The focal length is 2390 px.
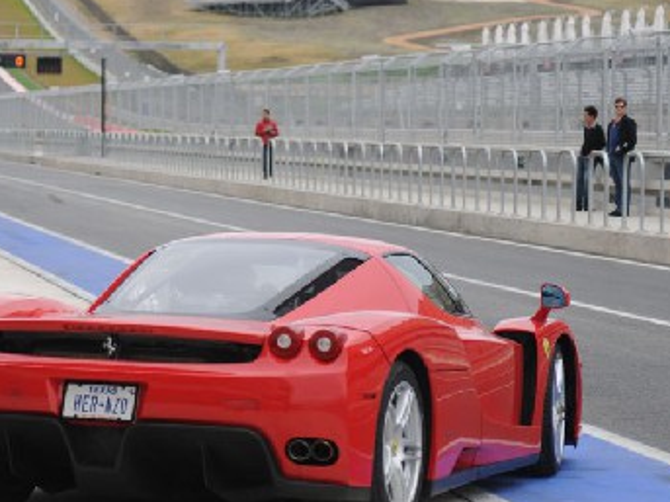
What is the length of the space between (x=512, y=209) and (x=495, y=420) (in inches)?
1070

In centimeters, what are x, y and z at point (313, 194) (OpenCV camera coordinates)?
(-42, -110, 4661)

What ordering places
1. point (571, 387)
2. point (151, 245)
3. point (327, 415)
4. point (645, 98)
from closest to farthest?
point (327, 415) < point (571, 387) < point (151, 245) < point (645, 98)

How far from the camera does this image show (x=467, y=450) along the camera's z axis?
9.80 metres

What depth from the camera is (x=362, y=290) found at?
948 centimetres

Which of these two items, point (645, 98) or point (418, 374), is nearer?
point (418, 374)

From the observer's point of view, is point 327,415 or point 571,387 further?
point 571,387

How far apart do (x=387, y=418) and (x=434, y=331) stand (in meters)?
0.64

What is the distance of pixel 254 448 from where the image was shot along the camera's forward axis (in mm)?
8463

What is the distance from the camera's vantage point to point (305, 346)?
850 centimetres

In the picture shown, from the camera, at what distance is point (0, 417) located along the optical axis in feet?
28.5

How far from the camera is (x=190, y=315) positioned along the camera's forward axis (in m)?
8.97

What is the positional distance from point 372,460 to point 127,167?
6147 cm

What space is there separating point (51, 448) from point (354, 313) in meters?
1.25

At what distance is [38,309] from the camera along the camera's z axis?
359 inches

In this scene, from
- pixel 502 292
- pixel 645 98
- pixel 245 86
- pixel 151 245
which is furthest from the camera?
pixel 245 86

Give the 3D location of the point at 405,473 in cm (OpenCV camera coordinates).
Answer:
(27, 84, 908)

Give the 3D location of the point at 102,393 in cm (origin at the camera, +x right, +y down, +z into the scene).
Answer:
(-83, 51, 856)

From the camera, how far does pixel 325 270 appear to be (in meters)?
9.53

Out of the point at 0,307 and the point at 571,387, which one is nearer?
the point at 0,307

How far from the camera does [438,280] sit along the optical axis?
33.3ft

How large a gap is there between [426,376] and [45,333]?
4.90 feet

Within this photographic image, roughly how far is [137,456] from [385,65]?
44020mm
